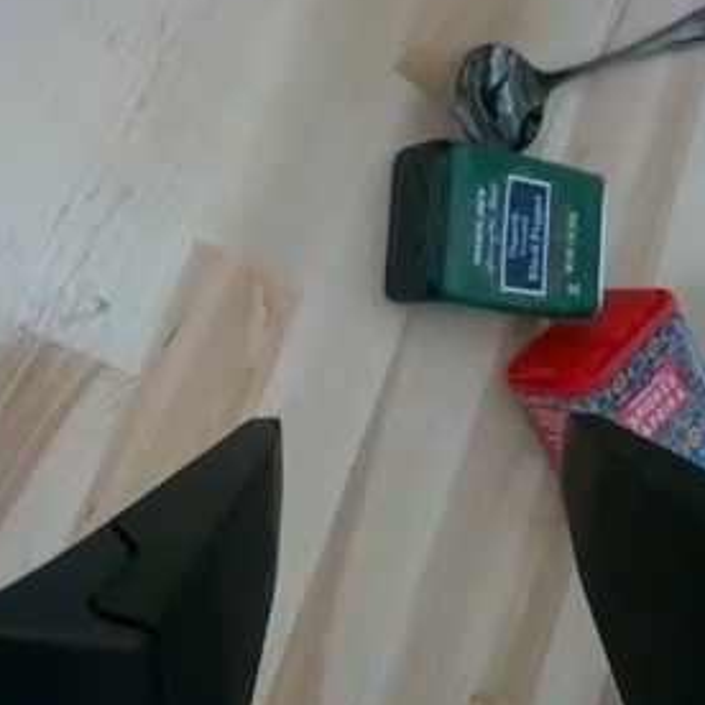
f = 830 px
What's the minimum gripper opening that fits around the green spice tin near (494, 210), in m?

Just about 0.057 m.

Checking: how far is the spoon near (507, 88) from my camera right now, in m?

Estimated at 0.320 m.

Depth to the green spice tin near (494, 210), please. In m, please.

About 0.300 m.

